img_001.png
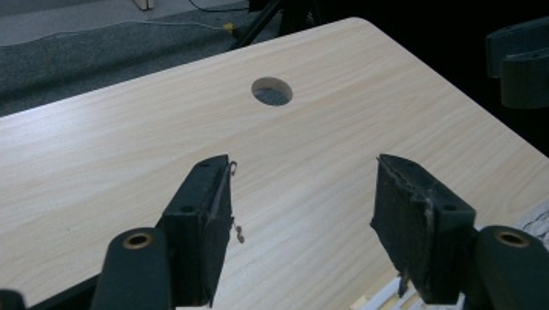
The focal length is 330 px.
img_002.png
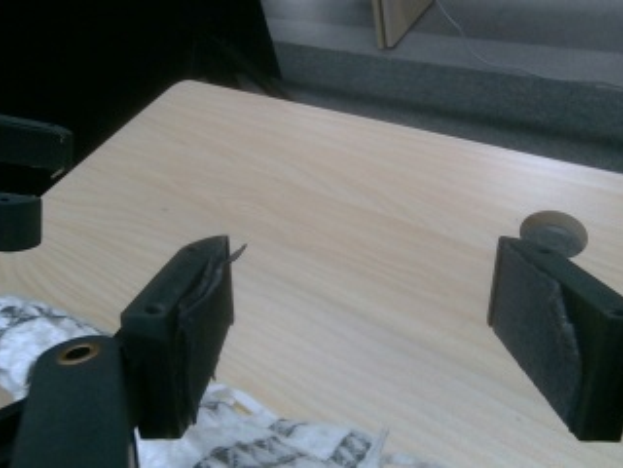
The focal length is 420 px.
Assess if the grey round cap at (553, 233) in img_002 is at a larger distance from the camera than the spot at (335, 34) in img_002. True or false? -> false
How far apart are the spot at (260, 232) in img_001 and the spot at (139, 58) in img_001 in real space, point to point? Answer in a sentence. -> I'd say 119.9 centimetres.
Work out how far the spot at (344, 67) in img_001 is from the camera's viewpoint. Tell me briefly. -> 44.6 centimetres.
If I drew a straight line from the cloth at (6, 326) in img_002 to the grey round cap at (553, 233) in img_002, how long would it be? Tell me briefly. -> Roughly 36.3 centimetres.
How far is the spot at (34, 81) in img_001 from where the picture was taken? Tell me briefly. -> Looks like 111.4 centimetres.
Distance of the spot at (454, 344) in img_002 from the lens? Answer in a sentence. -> It's roughly 30.0 centimetres from the lens.
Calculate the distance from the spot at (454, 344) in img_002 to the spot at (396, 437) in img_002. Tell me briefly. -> approx 7.7 centimetres
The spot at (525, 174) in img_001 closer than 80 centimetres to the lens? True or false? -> true
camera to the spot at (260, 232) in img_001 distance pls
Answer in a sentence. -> The depth is 28.1 centimetres.
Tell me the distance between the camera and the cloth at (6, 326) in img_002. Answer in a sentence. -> I'd estimate 14.6 centimetres.
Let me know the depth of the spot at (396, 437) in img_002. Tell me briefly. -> 27.3 centimetres.
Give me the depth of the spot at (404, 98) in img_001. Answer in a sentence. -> The camera is 42.9 centimetres from the spot at (404, 98) in img_001.
